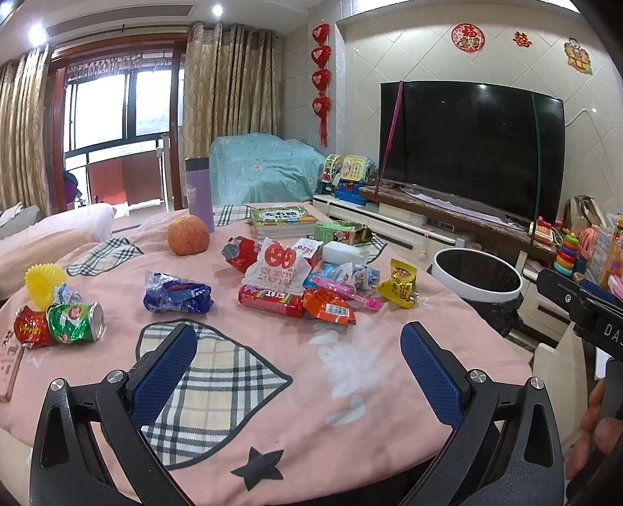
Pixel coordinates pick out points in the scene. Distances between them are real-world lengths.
How far from the point at x=268, y=249 is the point at x=154, y=183? Tell me briefly.
Straight line: 3.79m.

Calculate the distance from the point at x=339, y=101 to the point at x=503, y=293. Tell me briefly.
They're about 2.02m apart.

Which has more distance from the camera: the point at x=268, y=249 or the point at x=365, y=75? Tell me briefly.
That's the point at x=365, y=75.

Estimate the distance from the camera to the point at x=339, y=101. Tell me briefly.
It's about 1.81m away.

How far off is the point at x=191, y=247 from whoever took this picture? Tell me briefly.
Looks like 0.46m.

Distance to the point at x=406, y=188 exceeds distance to the point at x=503, y=293 by how much? Tell me briefly.
Close to 1.21m.

Say the depth of the point at x=154, y=183. Tell me briefly.
The camera is 3.13m from the point at x=154, y=183.

